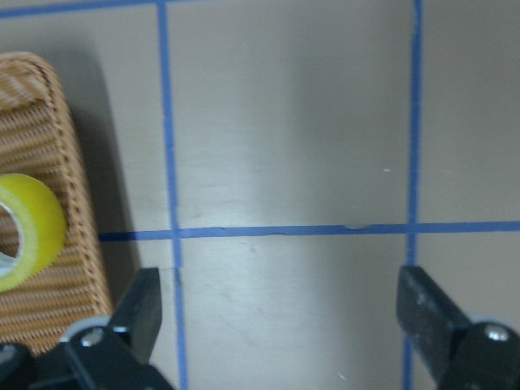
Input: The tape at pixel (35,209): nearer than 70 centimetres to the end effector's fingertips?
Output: yes
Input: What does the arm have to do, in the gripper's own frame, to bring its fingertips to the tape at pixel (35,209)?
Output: left 21.8 centimetres; down 3.5 centimetres; forward 21.6 centimetres
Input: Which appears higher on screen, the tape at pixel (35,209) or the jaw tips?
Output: the tape at pixel (35,209)
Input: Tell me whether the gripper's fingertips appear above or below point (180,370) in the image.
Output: above
